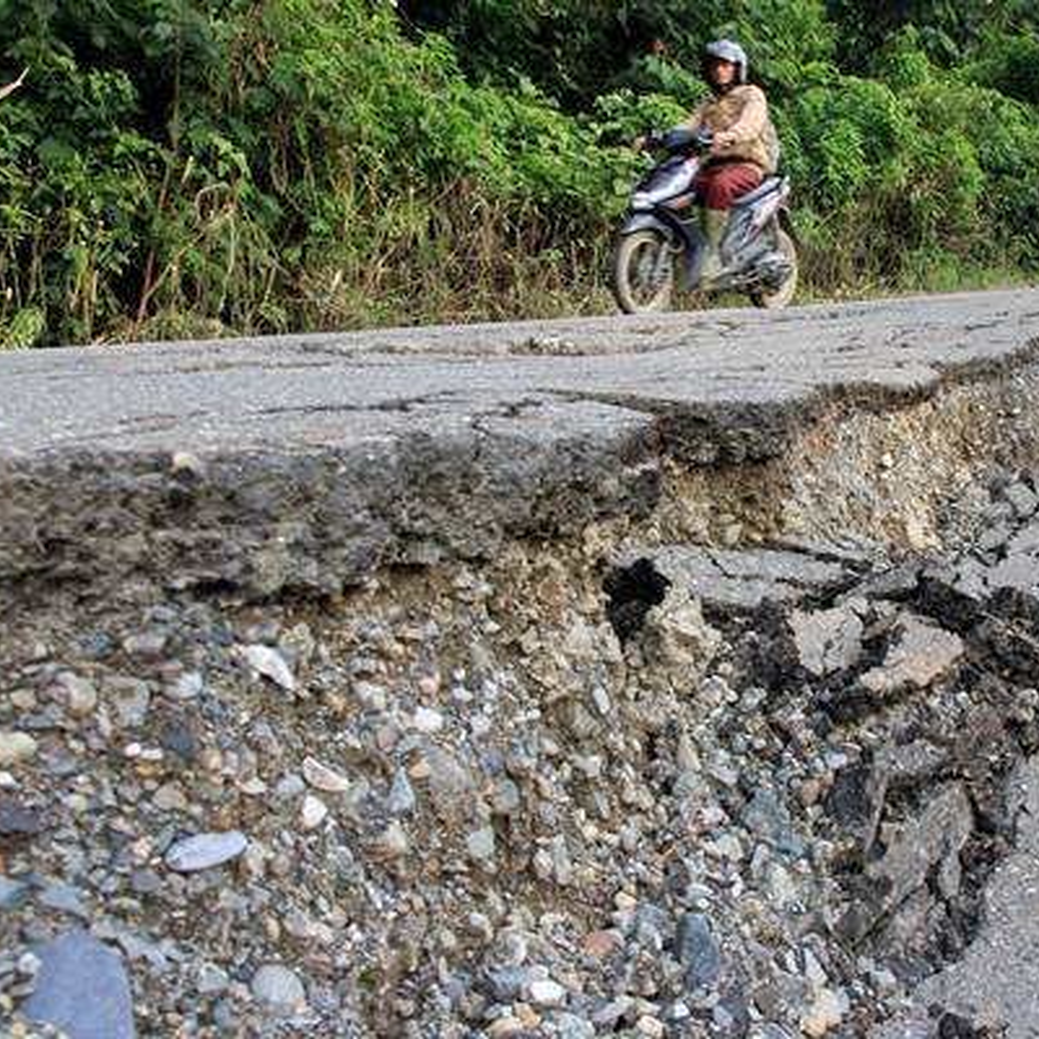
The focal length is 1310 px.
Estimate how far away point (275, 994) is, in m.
1.777
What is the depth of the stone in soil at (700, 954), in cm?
219.7
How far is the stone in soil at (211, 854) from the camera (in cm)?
183.6
